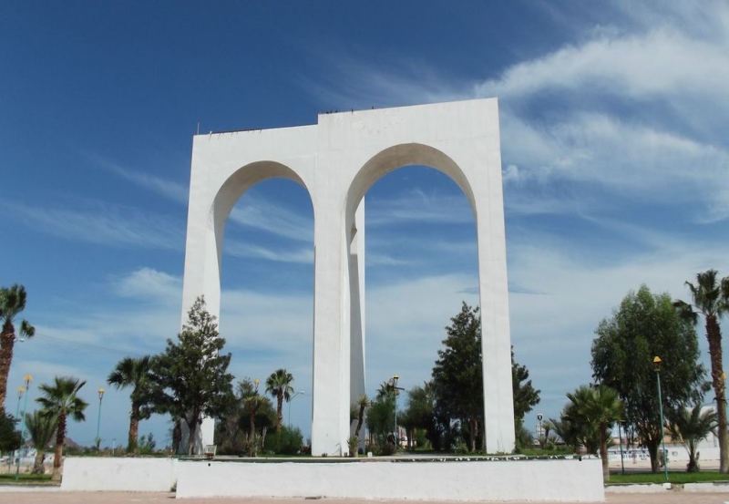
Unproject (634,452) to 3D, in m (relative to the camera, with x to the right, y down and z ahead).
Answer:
(18.40, 13.65, 43.66)

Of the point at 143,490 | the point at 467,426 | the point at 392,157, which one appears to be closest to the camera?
the point at 143,490

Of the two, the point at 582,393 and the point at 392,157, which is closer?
the point at 582,393

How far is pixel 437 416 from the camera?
34062mm

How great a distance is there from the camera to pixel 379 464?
13820 millimetres

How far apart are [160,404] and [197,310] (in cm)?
339

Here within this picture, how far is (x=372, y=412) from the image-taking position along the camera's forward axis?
1342 inches

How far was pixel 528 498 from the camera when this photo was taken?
43.1ft

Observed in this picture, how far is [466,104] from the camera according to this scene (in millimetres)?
21797

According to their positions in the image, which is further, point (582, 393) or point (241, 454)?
point (241, 454)

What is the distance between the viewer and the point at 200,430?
21.6 meters

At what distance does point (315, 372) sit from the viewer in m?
20.7

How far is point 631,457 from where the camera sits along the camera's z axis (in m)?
46.1

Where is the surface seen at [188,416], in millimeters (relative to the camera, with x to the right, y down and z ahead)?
(-5758, 5356, 20938)

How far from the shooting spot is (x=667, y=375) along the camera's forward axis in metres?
24.5

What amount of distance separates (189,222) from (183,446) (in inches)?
305

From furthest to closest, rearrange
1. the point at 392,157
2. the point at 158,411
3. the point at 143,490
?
the point at 392,157 > the point at 158,411 > the point at 143,490

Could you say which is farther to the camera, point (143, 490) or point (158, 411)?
point (158, 411)

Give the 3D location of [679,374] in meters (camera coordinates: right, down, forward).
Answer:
(12.00, 4.65, 24.44)

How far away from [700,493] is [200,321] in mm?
15164

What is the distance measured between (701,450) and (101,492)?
150 ft

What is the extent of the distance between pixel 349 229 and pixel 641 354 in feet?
39.8

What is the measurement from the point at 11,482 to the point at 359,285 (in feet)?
46.3
